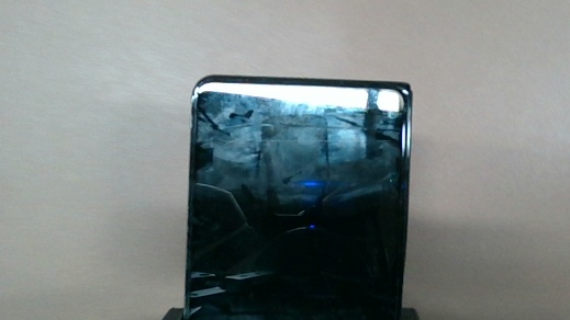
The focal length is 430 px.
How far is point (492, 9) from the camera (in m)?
0.201
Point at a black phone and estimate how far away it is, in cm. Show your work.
Pixel: (301, 160)
Opposite edges: (188, 248), (403, 256)
Span in the image = sqrt((403 - 188)^2 + (256 - 248)^2) = 215 px
Real span: about 6.9 cm
Depth = focal length * real span / span in the image = 430 * 6.9 / 215 = 13.8 cm
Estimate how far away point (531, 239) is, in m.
0.205
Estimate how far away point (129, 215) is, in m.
0.189
